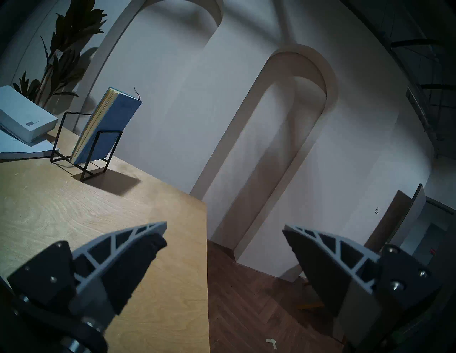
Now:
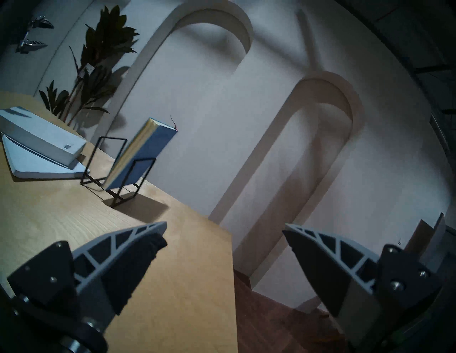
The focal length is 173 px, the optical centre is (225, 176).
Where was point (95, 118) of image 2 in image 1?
[65, 103]
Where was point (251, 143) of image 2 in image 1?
[227, 118]
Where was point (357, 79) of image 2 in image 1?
[330, 53]
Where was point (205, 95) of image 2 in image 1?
[177, 71]
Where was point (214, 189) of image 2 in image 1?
[192, 167]
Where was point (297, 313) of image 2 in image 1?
[282, 282]
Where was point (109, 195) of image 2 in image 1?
[79, 170]
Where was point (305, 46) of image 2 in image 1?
[278, 20]
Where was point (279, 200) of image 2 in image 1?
[257, 174]
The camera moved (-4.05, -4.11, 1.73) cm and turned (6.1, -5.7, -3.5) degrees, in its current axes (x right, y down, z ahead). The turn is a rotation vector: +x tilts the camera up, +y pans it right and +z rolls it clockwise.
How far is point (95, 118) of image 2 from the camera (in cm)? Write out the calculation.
In image 1: (65, 103)
Lens distortion: too large to triangulate
Depth ≈ 141.1 cm
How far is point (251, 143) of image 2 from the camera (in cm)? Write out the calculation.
In image 1: (227, 118)
Lens distortion: small
Corrected for the turn = (227, 118) rotated by (-6.1, 5.7, 3.5) degrees = (247, 138)
Disparity in y = 138 − 143 = -5 px, too small to triangulate
Depth ≈ 146.1 cm
